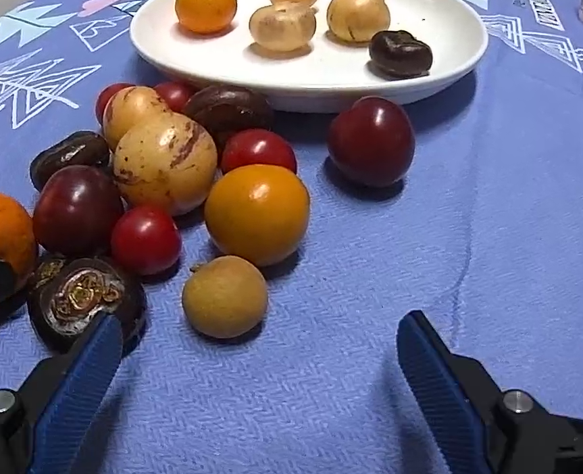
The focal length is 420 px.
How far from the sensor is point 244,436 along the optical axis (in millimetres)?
121

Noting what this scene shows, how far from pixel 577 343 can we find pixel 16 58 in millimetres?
470

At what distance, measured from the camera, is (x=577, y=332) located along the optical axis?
0.14 m

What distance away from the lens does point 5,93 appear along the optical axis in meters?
0.26

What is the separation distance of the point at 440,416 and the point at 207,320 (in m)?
0.08

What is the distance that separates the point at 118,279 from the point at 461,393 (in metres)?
0.12

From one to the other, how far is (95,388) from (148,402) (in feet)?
0.12

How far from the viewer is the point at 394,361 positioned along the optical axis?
0.14m

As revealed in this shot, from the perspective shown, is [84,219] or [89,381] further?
[84,219]

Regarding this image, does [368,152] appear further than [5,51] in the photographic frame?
No

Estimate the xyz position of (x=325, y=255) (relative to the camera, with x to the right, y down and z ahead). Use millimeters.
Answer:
(14, 7, 169)

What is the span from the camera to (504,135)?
0.734 ft

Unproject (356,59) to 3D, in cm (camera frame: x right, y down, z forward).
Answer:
(4.6, -11.9, 26.2)

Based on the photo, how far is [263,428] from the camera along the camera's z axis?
0.12 meters

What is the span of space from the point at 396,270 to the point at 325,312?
35mm

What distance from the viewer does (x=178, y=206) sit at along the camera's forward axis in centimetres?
16.1

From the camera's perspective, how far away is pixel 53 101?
9.84 inches

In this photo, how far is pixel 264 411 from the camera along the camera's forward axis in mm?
127

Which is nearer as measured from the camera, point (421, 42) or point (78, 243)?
point (78, 243)

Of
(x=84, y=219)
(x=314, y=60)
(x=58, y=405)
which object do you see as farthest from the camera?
(x=314, y=60)

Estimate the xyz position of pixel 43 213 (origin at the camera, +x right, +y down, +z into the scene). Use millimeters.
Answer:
(-96, -8, 141)

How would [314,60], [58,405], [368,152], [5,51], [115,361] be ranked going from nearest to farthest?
[58,405]
[115,361]
[368,152]
[314,60]
[5,51]

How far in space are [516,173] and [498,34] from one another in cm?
21.3
